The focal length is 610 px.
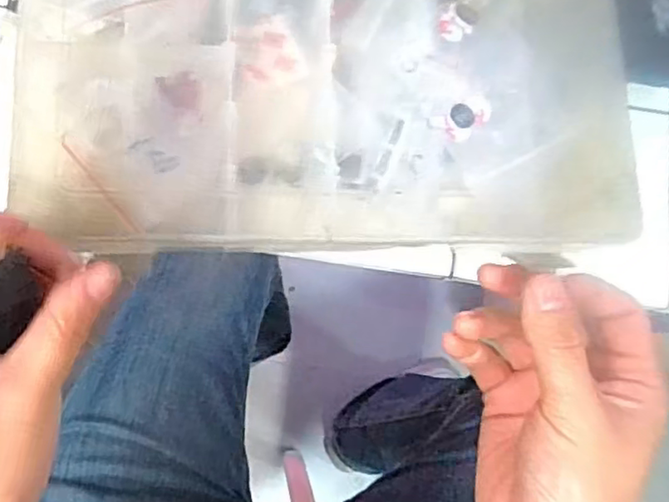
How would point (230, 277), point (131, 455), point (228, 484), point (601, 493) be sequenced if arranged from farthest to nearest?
point (230, 277) → point (228, 484) → point (131, 455) → point (601, 493)

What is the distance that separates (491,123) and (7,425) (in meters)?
0.23

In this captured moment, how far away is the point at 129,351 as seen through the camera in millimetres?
468

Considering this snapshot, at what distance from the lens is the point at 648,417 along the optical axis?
250 mm

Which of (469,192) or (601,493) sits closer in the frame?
(601,493)

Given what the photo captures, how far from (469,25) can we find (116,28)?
0.517 feet

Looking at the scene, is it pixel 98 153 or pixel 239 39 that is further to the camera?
pixel 239 39

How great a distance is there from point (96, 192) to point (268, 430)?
0.80 meters

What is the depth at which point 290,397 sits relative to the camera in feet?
3.32

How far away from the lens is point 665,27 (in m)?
0.34

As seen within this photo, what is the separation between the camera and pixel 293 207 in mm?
295

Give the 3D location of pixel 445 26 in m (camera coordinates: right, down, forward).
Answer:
(0.048, -0.101, 0.285)

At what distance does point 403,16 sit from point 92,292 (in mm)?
183

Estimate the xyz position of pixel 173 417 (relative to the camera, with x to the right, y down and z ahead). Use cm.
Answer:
(-12.5, 12.7, 45.4)

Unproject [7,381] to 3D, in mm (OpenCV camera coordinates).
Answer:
(-108, 43, 187)

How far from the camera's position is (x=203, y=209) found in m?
0.26

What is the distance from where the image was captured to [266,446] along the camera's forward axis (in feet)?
3.16

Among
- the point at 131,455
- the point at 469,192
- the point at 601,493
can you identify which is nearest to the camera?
the point at 601,493

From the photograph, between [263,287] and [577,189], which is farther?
[263,287]

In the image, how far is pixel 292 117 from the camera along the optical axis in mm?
294

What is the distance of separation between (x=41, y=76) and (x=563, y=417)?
247mm

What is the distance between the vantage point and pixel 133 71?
255 mm
